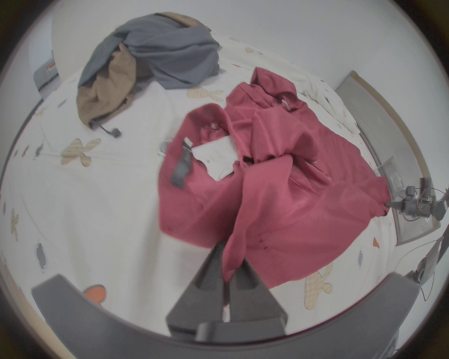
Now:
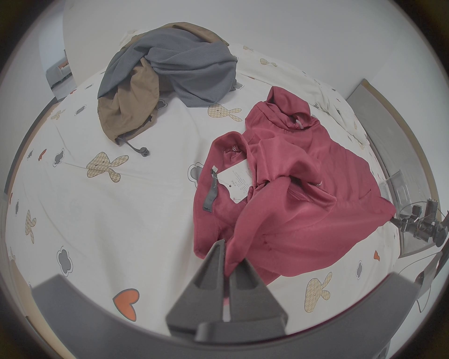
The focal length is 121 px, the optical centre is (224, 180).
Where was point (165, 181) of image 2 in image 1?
[134, 160]
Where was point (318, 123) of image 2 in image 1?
[306, 105]
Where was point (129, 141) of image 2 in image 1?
[102, 125]
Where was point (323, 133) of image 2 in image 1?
[311, 116]
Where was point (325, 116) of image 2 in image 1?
[314, 104]
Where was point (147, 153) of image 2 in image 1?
[119, 134]
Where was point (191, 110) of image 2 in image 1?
[169, 91]
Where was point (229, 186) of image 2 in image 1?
[207, 161]
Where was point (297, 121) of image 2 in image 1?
[283, 101]
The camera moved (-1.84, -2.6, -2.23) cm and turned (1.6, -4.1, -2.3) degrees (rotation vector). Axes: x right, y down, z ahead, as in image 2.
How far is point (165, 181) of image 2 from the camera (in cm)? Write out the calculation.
Same point in image 1: (134, 160)
Lens distortion: too large to triangulate
Depth ~ 15.6 cm
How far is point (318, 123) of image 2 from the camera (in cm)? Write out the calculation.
Same point in image 1: (306, 105)
Lens distortion: too large to triangulate
Depth ~ 27.0 cm
